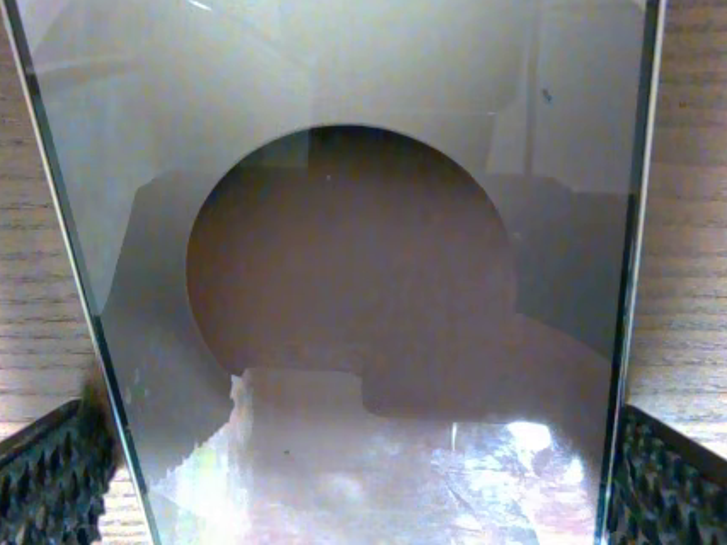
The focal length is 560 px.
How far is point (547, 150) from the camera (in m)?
0.071
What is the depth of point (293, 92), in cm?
6.9
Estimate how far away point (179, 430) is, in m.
0.087
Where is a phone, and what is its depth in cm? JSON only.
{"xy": [341, 109], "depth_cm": 6.9}
